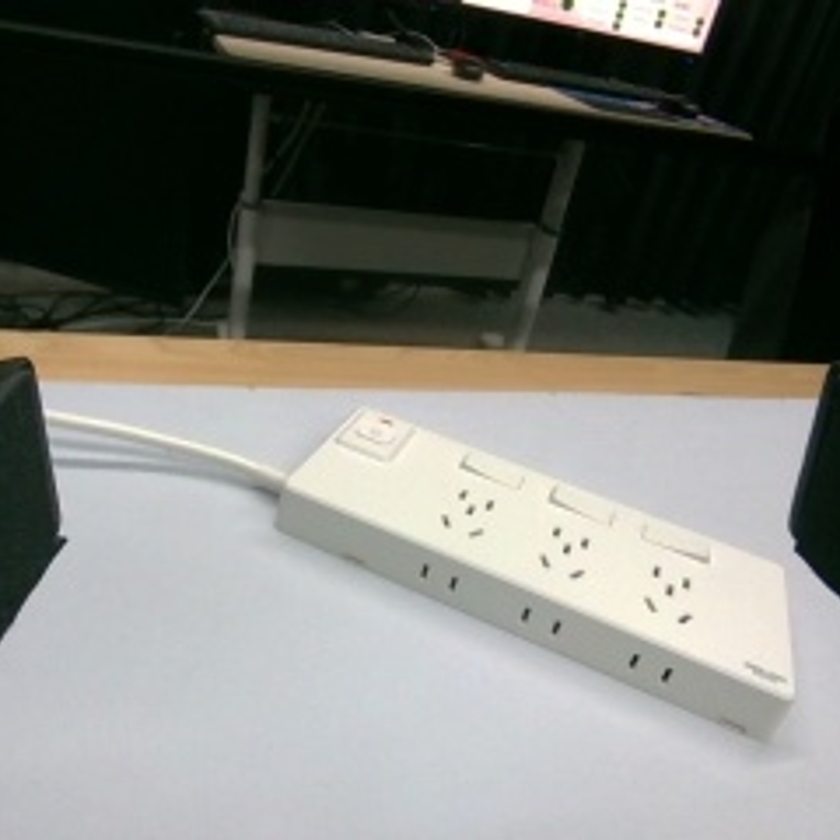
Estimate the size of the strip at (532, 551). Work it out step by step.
Real span ≈ 21.5 cm
Endpoints: (308, 457), (792, 662)
Apparent span = √((792 − 308)² + (662 − 457)²) = 526 px
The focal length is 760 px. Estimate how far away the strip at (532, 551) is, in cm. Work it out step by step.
Depth = focal length × real span / apparent span = 760 × 21.5 / 526 = 31.1 cm
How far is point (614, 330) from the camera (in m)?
2.558
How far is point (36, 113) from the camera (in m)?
1.782
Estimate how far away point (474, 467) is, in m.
0.367
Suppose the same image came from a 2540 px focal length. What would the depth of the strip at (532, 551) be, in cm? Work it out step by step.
Depth = focal length × real span / apparent span = 2540 × 21.5 / 526 = 103.8 cm
